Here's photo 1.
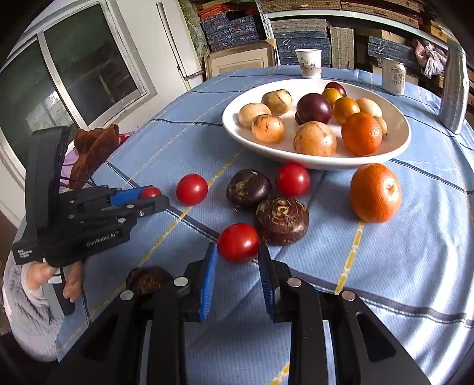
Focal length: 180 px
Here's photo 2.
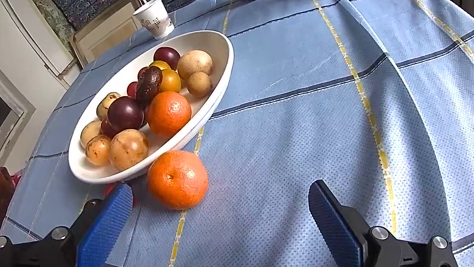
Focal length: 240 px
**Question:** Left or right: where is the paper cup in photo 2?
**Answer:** left

